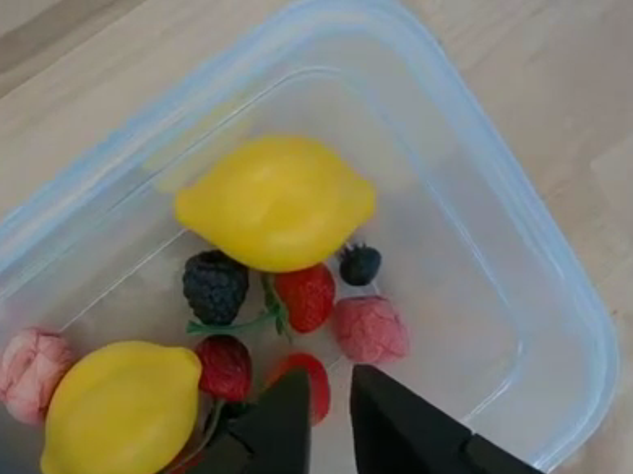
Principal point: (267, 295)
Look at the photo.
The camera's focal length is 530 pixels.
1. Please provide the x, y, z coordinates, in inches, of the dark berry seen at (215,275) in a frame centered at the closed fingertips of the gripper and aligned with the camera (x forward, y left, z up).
2.6, 1.1, 1.0
